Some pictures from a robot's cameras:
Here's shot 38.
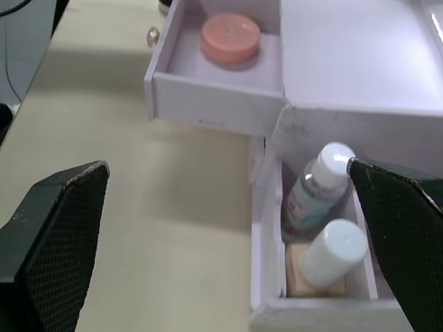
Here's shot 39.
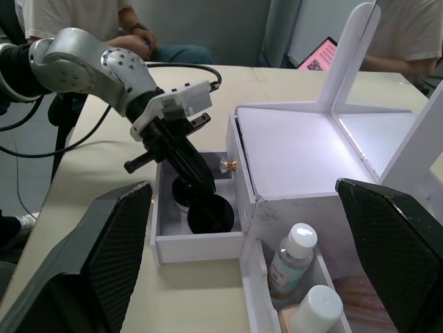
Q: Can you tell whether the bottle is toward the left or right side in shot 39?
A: right
